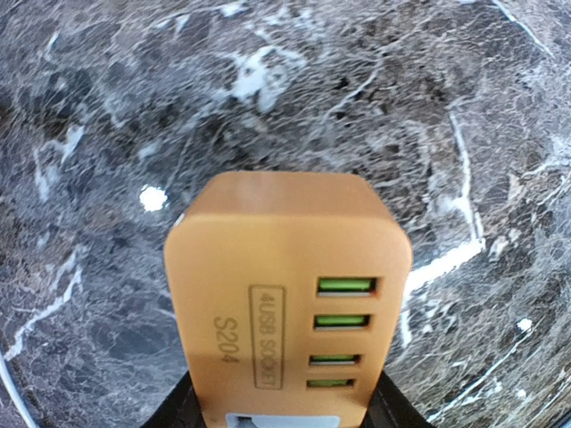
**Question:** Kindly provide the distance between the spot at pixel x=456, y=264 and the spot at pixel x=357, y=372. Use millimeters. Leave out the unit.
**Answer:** 111

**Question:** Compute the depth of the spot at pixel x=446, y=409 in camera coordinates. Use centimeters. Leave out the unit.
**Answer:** 17.5

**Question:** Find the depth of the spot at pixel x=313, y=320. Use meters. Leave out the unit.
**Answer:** 0.062

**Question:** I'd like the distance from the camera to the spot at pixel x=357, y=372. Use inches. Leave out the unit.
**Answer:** 2.7

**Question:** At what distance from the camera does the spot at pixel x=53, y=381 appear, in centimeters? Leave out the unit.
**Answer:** 15.0

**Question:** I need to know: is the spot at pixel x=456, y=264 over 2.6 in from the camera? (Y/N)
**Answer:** Y

